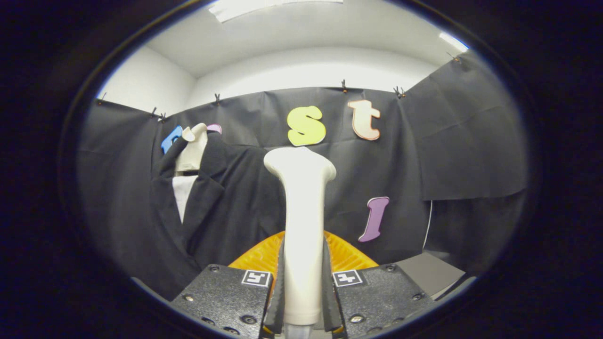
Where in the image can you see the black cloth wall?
(471, 141)

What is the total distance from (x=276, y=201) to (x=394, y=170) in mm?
687

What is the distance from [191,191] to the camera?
0.24m

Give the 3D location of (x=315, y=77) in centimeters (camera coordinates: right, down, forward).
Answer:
(6.5, -73.6, 84.3)

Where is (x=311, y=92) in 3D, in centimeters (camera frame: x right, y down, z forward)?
(3.1, -54.0, 78.5)

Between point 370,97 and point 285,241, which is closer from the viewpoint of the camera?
point 285,241

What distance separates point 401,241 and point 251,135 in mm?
1122

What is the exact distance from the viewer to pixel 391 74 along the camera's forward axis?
2.474ft

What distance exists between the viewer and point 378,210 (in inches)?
27.47

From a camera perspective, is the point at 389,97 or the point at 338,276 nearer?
the point at 338,276

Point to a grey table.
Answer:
(431,273)

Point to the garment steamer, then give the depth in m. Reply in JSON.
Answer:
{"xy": [301, 225], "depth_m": 0.114}

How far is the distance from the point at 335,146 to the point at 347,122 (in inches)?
6.59

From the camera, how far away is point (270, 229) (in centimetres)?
24.0

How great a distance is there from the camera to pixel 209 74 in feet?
4.02

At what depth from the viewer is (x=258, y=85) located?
0.94 m

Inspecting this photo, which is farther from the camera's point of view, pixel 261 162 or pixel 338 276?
pixel 261 162

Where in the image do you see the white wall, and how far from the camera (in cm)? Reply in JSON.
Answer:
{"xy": [306, 71], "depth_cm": 87.6}

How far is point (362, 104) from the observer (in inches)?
28.89

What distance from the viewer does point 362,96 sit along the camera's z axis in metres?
0.76

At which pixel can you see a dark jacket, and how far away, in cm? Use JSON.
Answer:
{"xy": [225, 207], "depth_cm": 24.7}

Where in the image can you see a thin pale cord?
[429, 221]

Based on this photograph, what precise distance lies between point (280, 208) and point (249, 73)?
4.680ft
